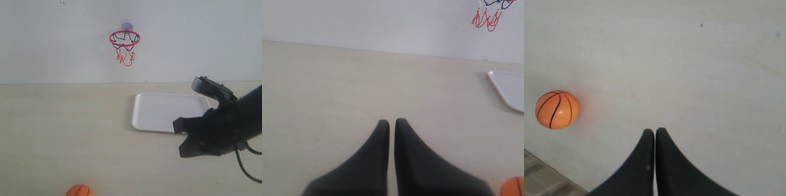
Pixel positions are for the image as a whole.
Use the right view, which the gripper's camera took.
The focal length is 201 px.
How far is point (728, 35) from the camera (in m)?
0.222
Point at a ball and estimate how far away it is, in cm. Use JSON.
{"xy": [557, 108], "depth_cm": 28.9}
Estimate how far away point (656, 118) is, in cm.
26.6
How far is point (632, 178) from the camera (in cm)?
6.9
